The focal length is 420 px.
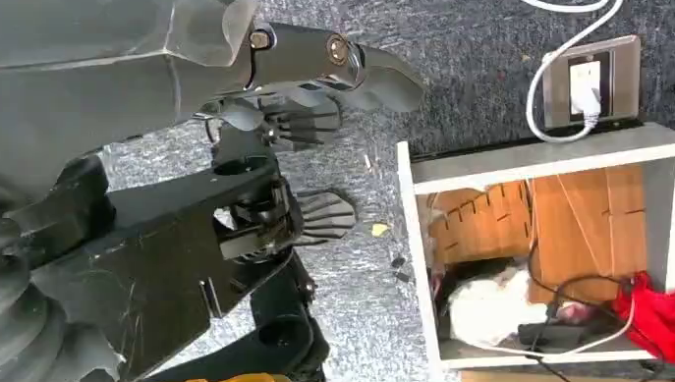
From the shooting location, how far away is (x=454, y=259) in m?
0.846

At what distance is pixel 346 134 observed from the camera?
0.825m

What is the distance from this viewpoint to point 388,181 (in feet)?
2.794

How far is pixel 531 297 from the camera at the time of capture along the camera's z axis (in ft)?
2.569

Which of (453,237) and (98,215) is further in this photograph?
(453,237)

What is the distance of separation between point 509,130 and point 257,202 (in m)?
0.570

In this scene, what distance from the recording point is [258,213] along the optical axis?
1.157 feet

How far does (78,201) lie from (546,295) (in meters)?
0.785

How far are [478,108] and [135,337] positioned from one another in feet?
2.234

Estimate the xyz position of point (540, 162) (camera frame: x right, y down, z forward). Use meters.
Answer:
(0.315, -0.044, 0.674)

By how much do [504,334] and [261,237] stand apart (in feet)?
2.070

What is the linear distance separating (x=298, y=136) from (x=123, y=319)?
604 mm

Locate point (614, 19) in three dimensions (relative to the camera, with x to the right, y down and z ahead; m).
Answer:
(0.436, -0.270, 0.697)

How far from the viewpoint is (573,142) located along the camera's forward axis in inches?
28.48

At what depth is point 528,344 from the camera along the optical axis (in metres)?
0.793

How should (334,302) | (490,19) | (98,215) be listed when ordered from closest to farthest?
(98,215)
(490,19)
(334,302)

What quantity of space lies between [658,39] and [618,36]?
0.061 metres

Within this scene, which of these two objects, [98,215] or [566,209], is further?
[566,209]

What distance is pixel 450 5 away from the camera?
0.721 metres

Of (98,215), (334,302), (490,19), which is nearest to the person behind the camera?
(98,215)

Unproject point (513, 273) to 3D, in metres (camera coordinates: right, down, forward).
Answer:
(0.323, 0.153, 0.788)

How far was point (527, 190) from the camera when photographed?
771mm
